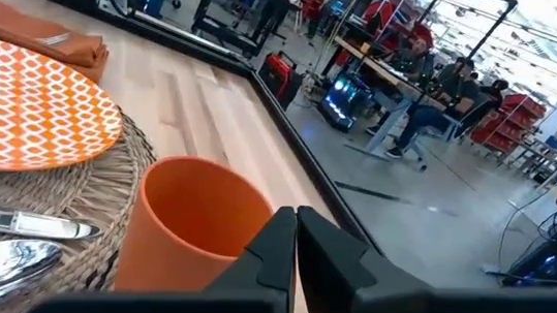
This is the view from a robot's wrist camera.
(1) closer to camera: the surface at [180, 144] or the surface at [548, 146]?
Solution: the surface at [180, 144]
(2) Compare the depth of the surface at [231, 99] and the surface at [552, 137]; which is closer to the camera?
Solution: the surface at [231, 99]
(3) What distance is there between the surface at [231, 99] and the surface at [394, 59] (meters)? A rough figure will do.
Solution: 3.5 metres
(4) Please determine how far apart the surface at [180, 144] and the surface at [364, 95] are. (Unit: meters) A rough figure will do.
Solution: 3.6 metres
